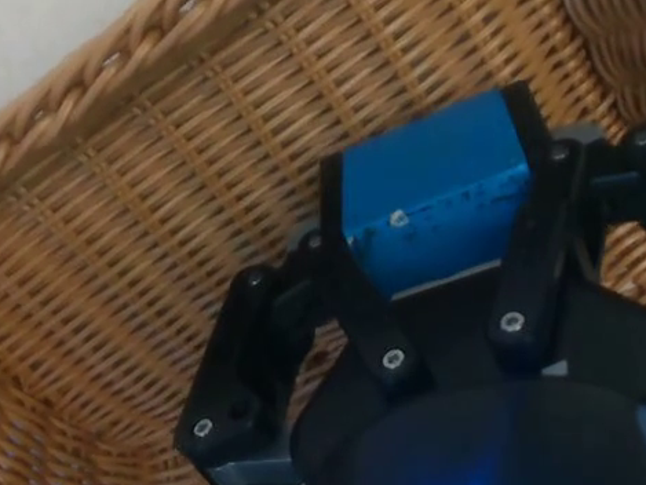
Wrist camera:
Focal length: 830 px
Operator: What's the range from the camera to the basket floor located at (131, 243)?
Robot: Its depth is about 29.1 centimeters.
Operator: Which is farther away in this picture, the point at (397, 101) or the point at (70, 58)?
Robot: It's the point at (397, 101).
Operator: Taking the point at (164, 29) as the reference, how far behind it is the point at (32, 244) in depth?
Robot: 8.2 centimeters more distance.
